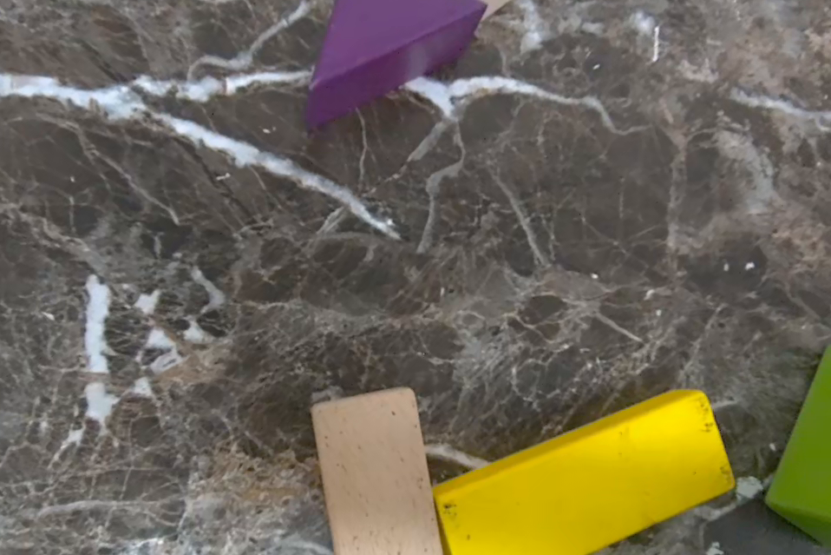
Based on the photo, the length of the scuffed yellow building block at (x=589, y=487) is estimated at 0.090 meters.
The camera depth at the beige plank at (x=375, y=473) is 0.161 meters.
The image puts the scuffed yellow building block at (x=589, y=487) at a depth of 0.170 meters.
